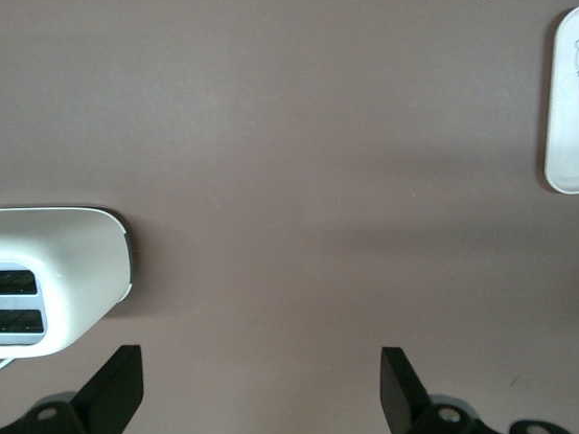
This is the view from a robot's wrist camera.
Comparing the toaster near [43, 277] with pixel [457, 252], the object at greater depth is pixel [457, 252].
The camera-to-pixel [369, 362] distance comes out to 57.9 cm.
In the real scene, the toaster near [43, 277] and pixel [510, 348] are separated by 59.4 cm, point to point.
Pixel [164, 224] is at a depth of 54.2 cm.
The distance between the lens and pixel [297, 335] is 57.2 cm.
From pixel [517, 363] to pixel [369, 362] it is 21.1 cm.
